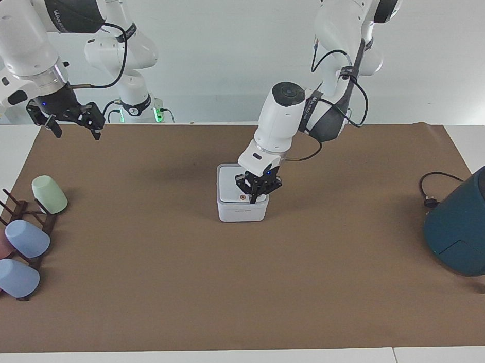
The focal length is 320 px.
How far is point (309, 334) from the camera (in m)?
0.806
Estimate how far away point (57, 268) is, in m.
0.898
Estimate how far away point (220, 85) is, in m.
1.843
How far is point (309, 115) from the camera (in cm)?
69.8
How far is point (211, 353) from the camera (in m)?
0.777
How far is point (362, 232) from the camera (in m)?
0.979
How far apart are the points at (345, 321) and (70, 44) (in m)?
1.733
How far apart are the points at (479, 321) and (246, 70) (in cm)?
148.8
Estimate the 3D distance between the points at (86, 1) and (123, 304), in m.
0.703
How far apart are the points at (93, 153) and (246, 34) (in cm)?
97.7
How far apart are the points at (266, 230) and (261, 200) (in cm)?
12.8
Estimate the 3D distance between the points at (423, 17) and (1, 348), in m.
2.094
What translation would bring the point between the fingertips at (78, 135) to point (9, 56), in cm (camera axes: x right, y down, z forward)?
0.6, -9.1, -23.8
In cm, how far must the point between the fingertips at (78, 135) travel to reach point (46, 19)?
27.0
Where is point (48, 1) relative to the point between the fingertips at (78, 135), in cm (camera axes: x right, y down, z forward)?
6.0, -18.7, -22.4
